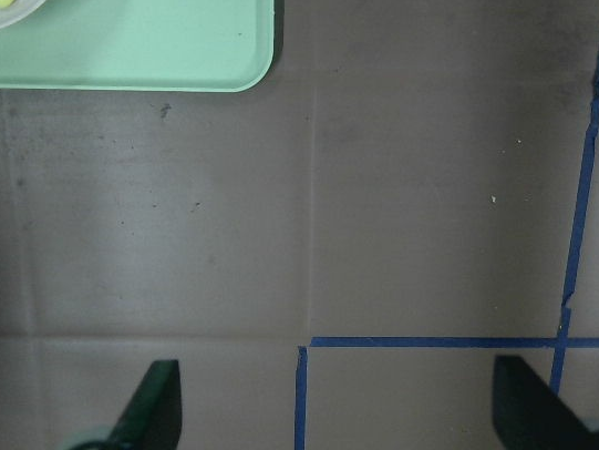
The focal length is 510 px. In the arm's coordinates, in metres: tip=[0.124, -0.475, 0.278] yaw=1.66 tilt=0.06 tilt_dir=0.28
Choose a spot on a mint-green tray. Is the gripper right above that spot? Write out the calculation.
Mint-green tray: at (162, 6)
Going straight down, the gripper lands at: (308, 200)
Offset right in the picture ≈ -0.111 m
Offset up in the picture ≈ 0.158 m
Picture right, in the arm's axes = (cos(yaw), sin(yaw)) = (cos(1.66), sin(1.66)) = (-0.089, 0.996)
Picture up, in the arm's axes = (-sin(yaw), cos(yaw)) = (-0.996, -0.089)
Move = offset right × picture right + offset up × picture up = -0.111 × (-0.089, 0.996) + 0.158 × (-0.996, -0.089) = (-0.147, -0.125) m
Target = tip + move = (0.124, -0.475) + (-0.147, -0.125) = (-0.023, -0.600) m
Length of the move = √((-0.147)² + (-0.125)²) = 0.193 m
Lined up (within 0.02 m)? 0.193 ≥ 0.02, so no
